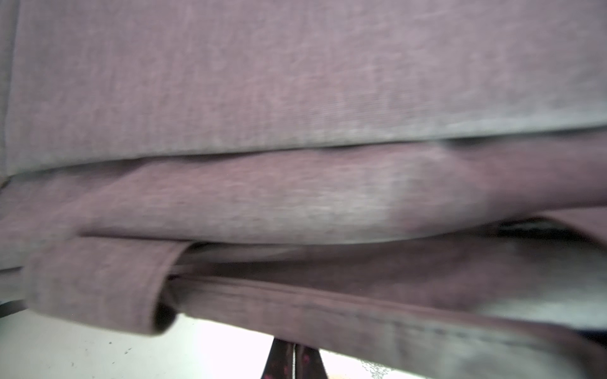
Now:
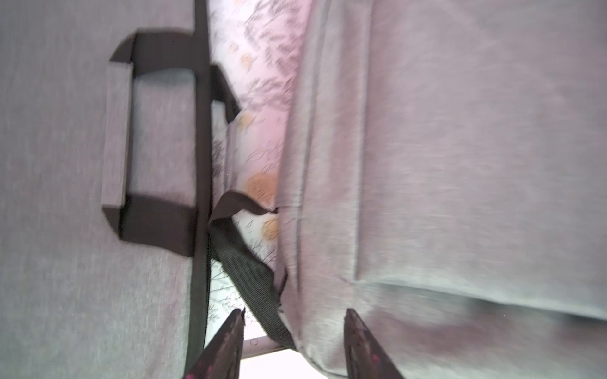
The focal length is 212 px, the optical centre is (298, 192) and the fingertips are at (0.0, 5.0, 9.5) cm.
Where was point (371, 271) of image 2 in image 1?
[9, 157]
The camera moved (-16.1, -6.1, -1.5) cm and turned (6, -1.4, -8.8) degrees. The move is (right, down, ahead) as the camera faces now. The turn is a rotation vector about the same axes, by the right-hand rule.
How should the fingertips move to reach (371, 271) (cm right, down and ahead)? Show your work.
In image 1: (9, 157)
Lens distortion: small
With the camera's turn undone = (9, 157) rotated by (-6, 1.4, 8.8) degrees = (36, 139)
Disparity in x = 36 - 371 = -335 px
Pixels from centre = 36 - 298 = -262 px
Depth = (focal length * move right - pixels from centre * move ahead) / disparity = (212 * (-16.1) - (-262) * (-1.5)) / (-335) = (-3413.2 - 393) / (-335) = -3806.2 / (-335) = 11.4 cm
Right of the camera: about 3.9 cm
Down from the camera: about 3.9 cm
Offset = (right, down, depth) - fingertips = (3.9, 3.9, 11.4) - (0.0, 5.0, 9.5) = (3.9, -1.1, 1.9) cm
Between the fingers? no
